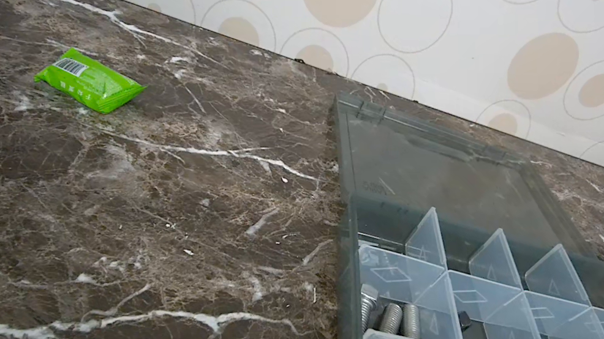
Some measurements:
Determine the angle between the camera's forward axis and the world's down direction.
49°
